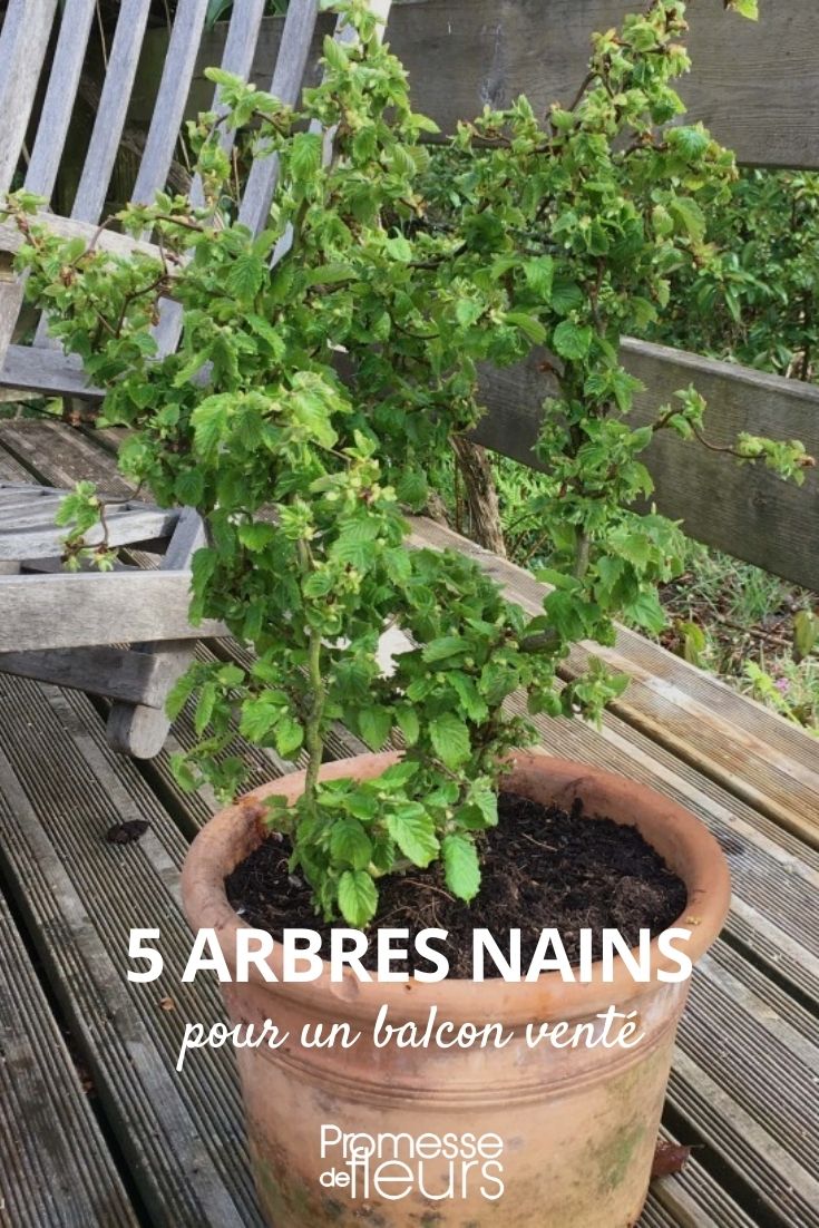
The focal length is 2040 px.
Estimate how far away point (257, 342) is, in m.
1.398
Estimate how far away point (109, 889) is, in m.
2.040
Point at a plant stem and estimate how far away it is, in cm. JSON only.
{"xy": [314, 719], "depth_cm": 148.8}
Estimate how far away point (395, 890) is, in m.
1.576
